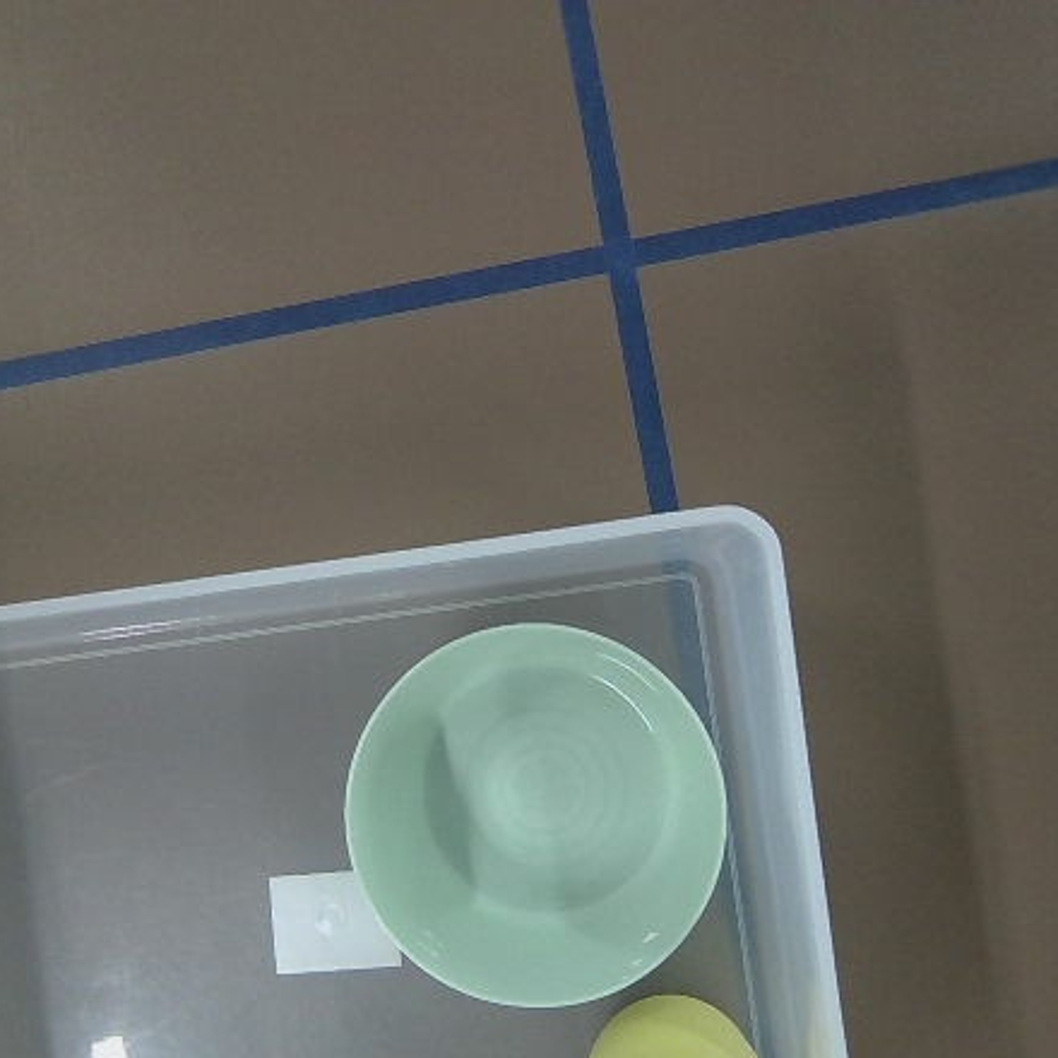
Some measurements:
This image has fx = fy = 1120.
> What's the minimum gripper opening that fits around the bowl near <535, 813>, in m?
0.127
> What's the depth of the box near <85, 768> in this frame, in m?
0.401
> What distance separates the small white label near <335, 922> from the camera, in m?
0.397
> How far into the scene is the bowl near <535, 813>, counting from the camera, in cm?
38.8
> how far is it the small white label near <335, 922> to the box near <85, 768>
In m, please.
0.105
